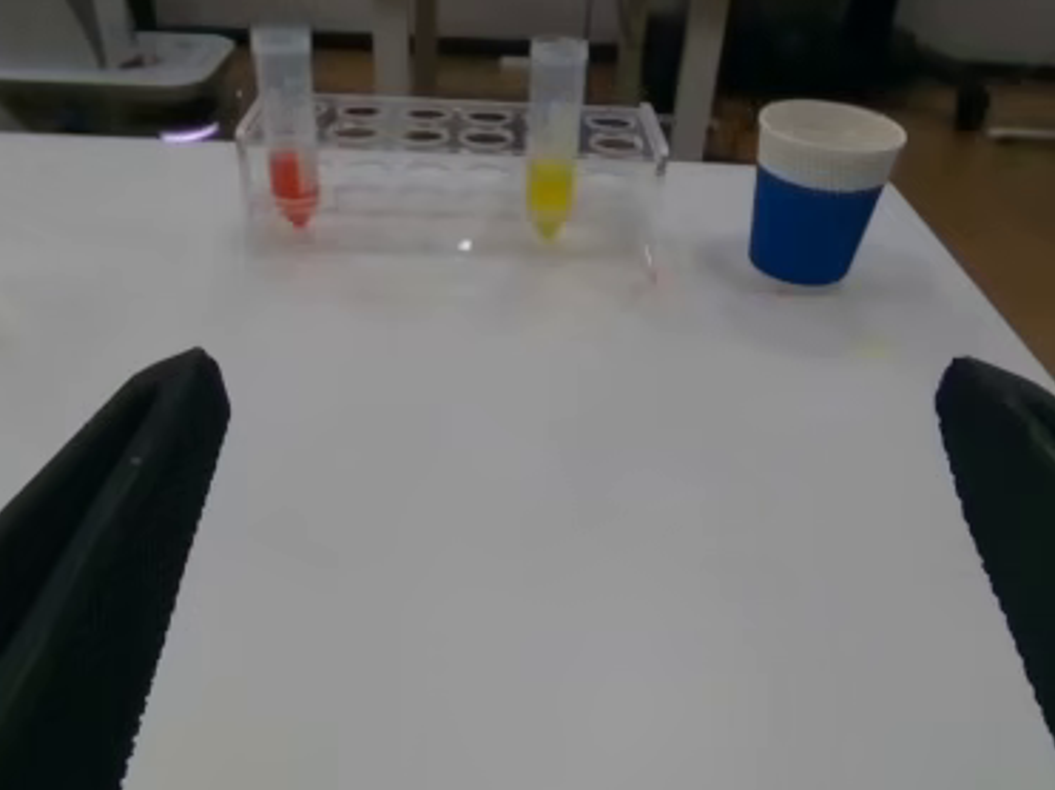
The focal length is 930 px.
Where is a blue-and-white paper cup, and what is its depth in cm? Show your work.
Position in the image: (834, 143)
Opposite edges: (821, 286), (835, 102)
Size in the image = √((835 − 821)² + (286 − 102)²) = 185 px
True size ≈ 10.6 cm
Depth = focal length × true size / size in the image = 930 × 10.6 / 185 = 53.3 cm
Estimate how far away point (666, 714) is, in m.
0.31
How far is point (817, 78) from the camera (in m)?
3.08
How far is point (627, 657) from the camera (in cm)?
32.9
